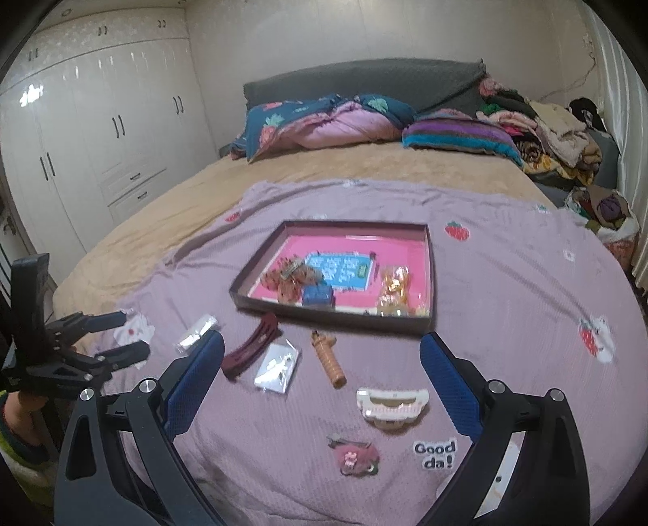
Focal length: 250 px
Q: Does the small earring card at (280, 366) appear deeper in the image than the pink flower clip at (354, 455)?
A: Yes.
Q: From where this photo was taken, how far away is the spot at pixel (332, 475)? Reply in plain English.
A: The camera is 7.1 inches from the spot at pixel (332, 475).
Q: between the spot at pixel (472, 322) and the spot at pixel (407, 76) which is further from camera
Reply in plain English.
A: The spot at pixel (407, 76).
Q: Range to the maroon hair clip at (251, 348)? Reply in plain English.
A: Estimated at 12.4 inches.
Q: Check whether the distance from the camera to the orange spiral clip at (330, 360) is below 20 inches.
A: Yes.
